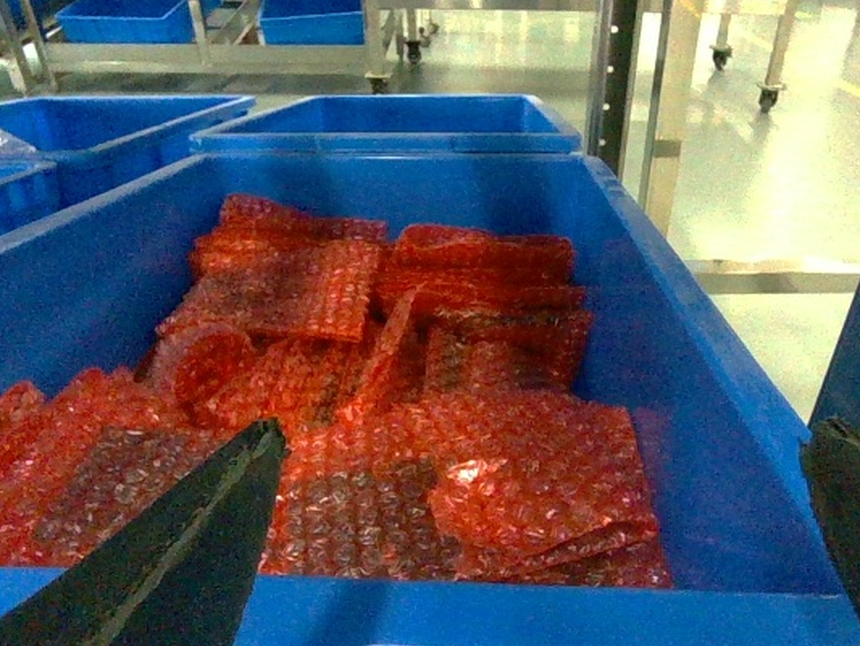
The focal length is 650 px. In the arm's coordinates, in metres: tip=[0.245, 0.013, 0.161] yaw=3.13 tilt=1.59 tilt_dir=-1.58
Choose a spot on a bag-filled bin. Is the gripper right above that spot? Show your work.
Bag-filled bin: at (597, 624)
Going straight down, the gripper lands at: (524, 621)
Error right in the image ≈ 0.014 m
Error up in the image ≈ -0.001 m
Image right, in the arm's axes = (cos(yaw), sin(yaw)) = (cos(3.13), sin(3.13)) = (-1.000, 0.012)
Image up, in the arm's axes = (-sin(yaw), cos(yaw)) = (-0.012, -1.000)
Move = error right × image right + error up × image up = 0.014 × (-1.000, 0.012) + (-0.001) × (-0.012, -1.000) = (-0.014, 0.001) m
New position = tip + move = (0.245, 0.013) + (-0.014, 0.001) = (0.231, 0.014) m
Length of the move = √((-0.014)² + 0.001²) = 0.014 m
Lined up (within 0.02 m)? 0.014 < 0.02, so yes
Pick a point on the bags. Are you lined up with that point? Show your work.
Bags: at (370, 407)
Going straight down, the gripper lands at: (524, 621)
Error right in the image ≈ -0.067 m
Error up in the image ≈ 0.178 m
Image right, in the arm's axes = (cos(yaw), sin(yaw)) = (cos(3.13), sin(3.13)) = (-1.000, 0.012)
Image up, in the arm's axes = (-sin(yaw), cos(yaw)) = (-0.012, -1.000)
Move = error right × image right + error up × image up = -0.067 × (-1.000, 0.012) + 0.178 × (-0.012, -1.000) = (0.065, -0.179) m
New position = tip + move = (0.245, 0.013) + (0.065, -0.179) = (0.310, -0.166) m
Length of the move = √(0.065² + (-0.179)²) = 0.190 m
Lined up (within 0.02 m)? 0.190 ≥ 0.02, so no
